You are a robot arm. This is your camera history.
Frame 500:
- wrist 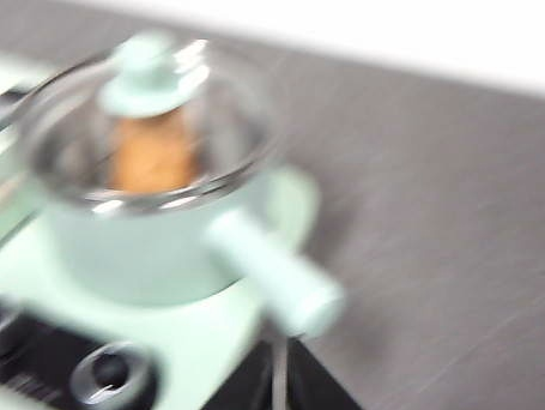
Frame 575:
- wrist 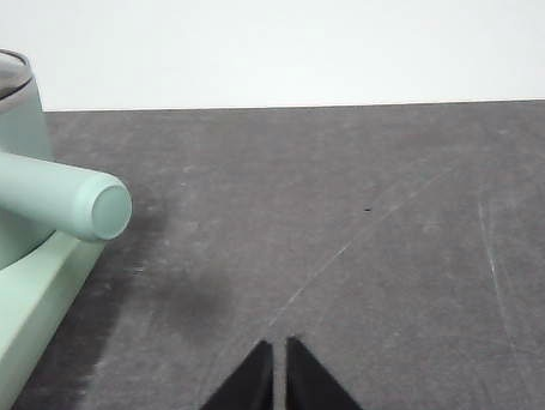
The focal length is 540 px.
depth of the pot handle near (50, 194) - 24 centimetres
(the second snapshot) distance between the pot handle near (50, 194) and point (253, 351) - 16 centimetres
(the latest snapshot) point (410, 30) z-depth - 68 centimetres
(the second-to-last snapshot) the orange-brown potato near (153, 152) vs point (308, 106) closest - the orange-brown potato near (153, 152)
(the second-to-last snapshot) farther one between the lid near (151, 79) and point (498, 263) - point (498, 263)
